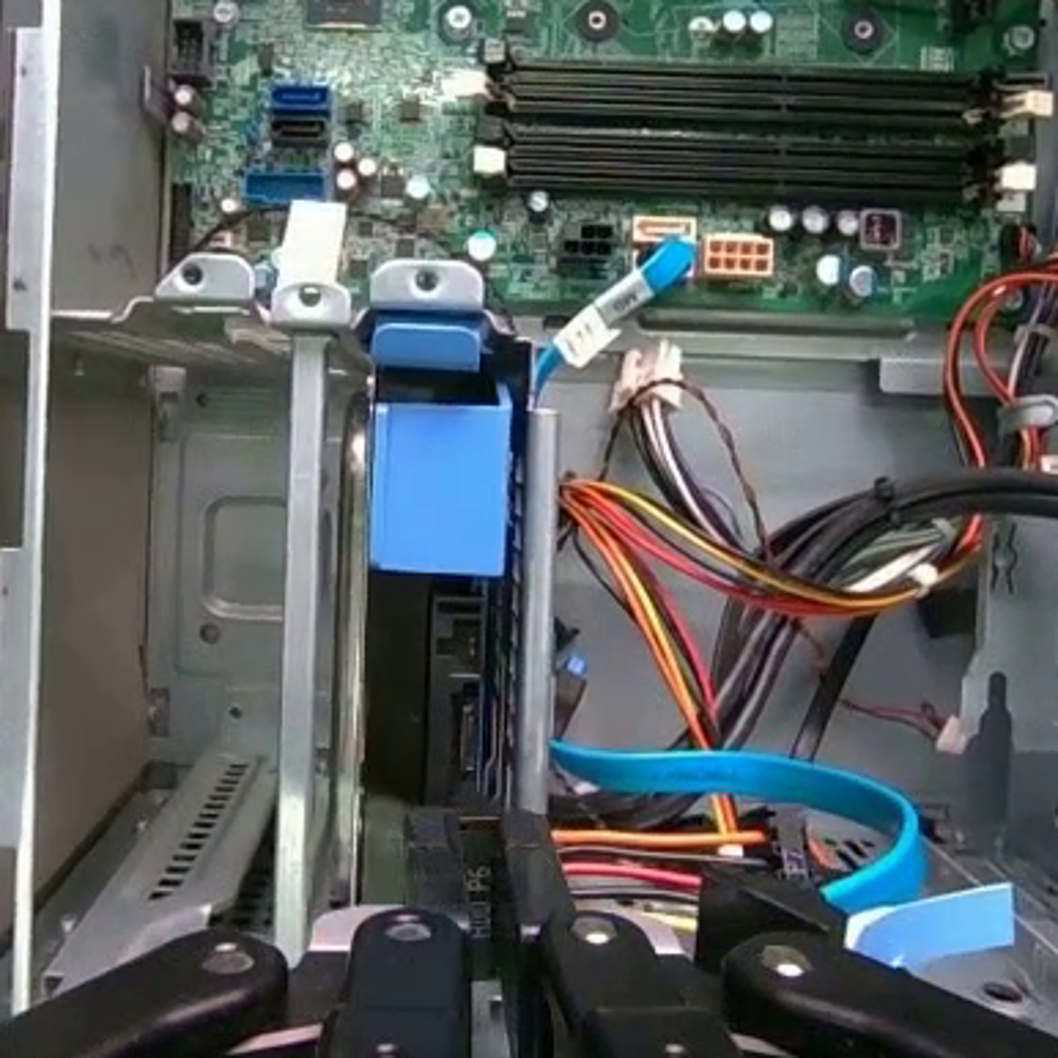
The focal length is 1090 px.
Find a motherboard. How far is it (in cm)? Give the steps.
Location: (527, 9)
Edge pixels: (174, 43), (1037, 43)
Apparent size = 1037 − 174 = 863 px
Physical size ≈ 24.1 cm
Depth = focal length × physical size ÷ apparent size = 1090 × 24.1 ÷ 863 = 30.4 cm
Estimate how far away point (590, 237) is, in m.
0.296
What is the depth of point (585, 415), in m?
0.316
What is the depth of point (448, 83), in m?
0.305
